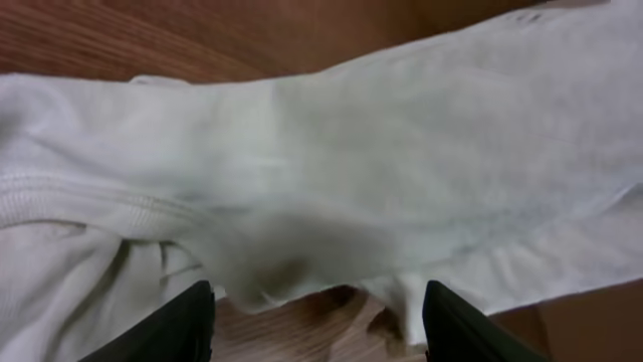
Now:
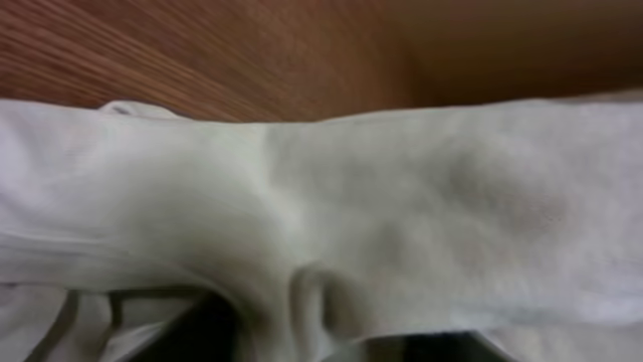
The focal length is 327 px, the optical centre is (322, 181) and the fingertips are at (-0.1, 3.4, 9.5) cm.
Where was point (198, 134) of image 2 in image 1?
[210, 96]
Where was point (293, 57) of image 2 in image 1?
[294, 24]
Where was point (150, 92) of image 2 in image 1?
[166, 67]
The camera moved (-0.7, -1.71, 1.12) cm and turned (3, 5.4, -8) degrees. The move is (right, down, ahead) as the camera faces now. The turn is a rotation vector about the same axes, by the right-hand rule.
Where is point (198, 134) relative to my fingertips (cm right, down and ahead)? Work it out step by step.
Match in image 1: (210, 96)
Lens distortion: small
Corrected for the turn = (210, 96) rotated by (-3, -5.4, 8) degrees = (188, 94)
Parallax in y = 94 − 134 = -40 px
Pixels from centre = 94 − 181 = -87 px
Depth = (focal length × move down − pixels from centre × move ahead) / parallax = (327 × (-1.71) − (-87) × 1.12) / (-40) = (-559.17 − (-97.44)) / (-40) = -461.73 / (-40) = 11.5 cm
Right of the camera = (x − centre x) × depth / focal length = (198 − 322) × 11.5 / 327 = -4.4 cm
Down from the camera = (y − centre y) × depth / focal length = (134 − 181) × 11.5 / 327 = -1.7 cm
Offset = (right, down, depth) − fingertips = (-4.4, -1.7, 11.5) − (-0.1, 3.4, 9.5) = (-4.3, -5.1, 2.0) cm
Between the fingers? no
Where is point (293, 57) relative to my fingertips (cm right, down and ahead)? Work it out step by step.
Match in image 1: (294, 24)
Lens distortion: small, but the point shifts too little to triangulate reliably
Depth by eye ≈ 21.8 cm
Right of the camera = (x − centre x) × depth / focal length = (293 − 322) × 21.8 / 327 = -1.9 cm
Down from the camera = (y − centre y) × depth / focal length = (57 − 181) × 21.8 / 327 = -8.3 cm
Offset = (right, down, depth) − fingertips = (-1.9, -8.3, 21.8) − (-0.1, 3.4, 9.5) = (-1.8, -11.7, 12.3) cm
Between the fingers? no
